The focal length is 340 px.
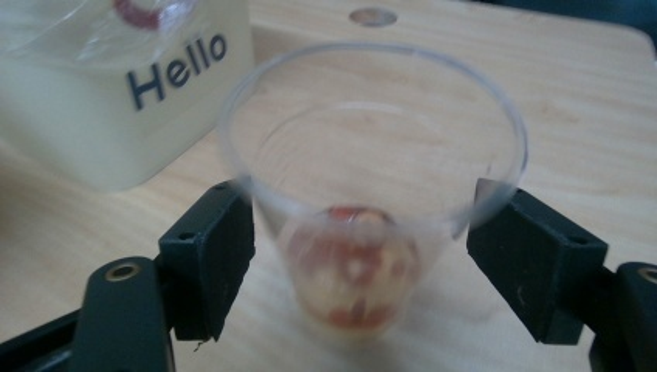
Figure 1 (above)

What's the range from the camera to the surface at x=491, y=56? ~28.9 centimetres
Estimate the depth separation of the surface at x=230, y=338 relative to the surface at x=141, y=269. ~7.2 centimetres
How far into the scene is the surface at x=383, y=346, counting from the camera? ~13.4 centimetres
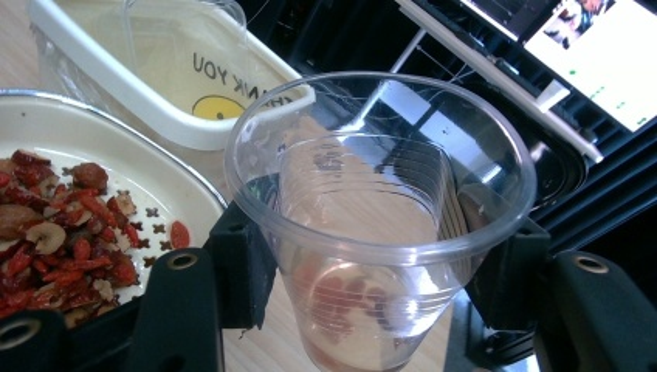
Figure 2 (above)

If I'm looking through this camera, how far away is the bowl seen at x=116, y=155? ~18.9 centimetres
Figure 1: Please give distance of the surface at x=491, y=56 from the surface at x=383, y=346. ~26.3 centimetres
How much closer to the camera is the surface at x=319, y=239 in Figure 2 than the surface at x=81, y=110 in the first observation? 9.0 centimetres
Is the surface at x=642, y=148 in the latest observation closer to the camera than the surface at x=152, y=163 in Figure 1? No
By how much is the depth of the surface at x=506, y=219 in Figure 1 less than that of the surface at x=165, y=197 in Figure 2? 10.9 centimetres
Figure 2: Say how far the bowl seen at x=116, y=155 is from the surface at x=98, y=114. ~2.4 centimetres
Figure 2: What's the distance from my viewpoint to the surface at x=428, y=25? ~133.9 centimetres
